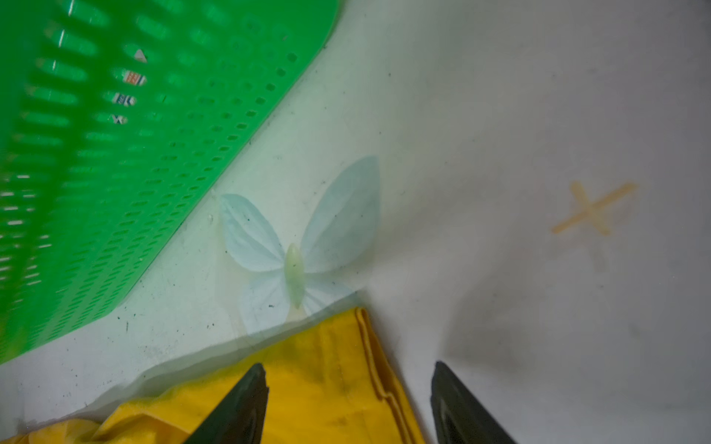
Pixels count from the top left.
(1) how much to move the arm left or right and up or down so it lines up with the green basket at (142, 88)
A rough figure will do. Say it as you would aloud.
Solution: Left six centimetres, then up nine centimetres
(2) How far ahead of your fingertips is the green basket, counting only the way the gripper faces? A rough figure will do. Say it as you would aloud.
Solution: Two centimetres
